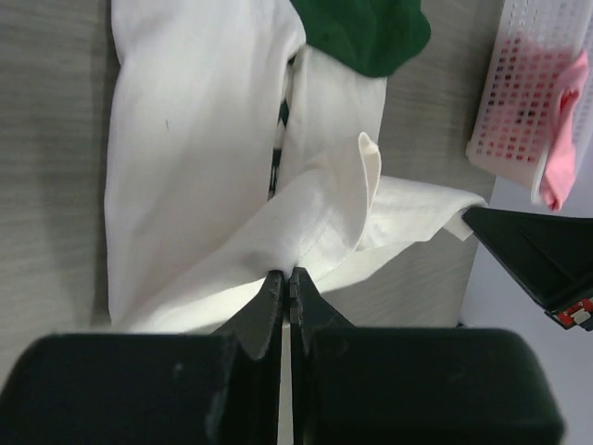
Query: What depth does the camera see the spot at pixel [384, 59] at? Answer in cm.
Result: 30.7 cm
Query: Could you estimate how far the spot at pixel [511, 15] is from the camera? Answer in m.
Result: 0.449 m
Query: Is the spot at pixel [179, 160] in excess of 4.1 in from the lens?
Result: yep
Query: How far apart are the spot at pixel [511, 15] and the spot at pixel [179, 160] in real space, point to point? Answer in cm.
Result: 46.5 cm
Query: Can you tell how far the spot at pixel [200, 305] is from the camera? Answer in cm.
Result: 20.2 cm
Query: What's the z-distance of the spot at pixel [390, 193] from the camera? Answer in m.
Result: 0.243 m
